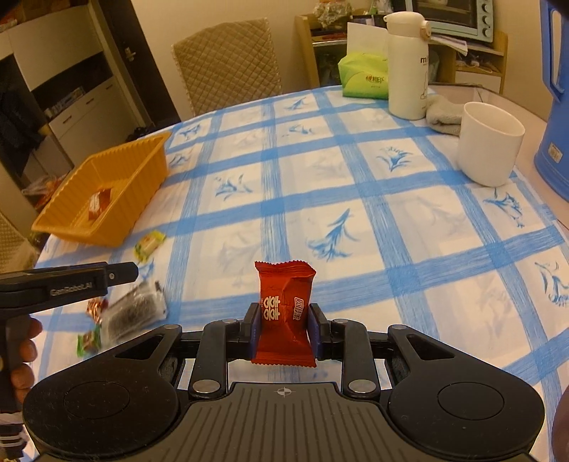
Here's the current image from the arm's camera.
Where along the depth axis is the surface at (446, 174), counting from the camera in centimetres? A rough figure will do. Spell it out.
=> Twenty-eight centimetres
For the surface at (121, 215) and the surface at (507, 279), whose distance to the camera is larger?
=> The surface at (121, 215)
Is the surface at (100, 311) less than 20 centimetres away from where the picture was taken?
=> No
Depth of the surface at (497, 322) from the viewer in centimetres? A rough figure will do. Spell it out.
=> Sixteen centimetres
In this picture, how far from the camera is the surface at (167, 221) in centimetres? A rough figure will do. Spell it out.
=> Thirty-three centimetres
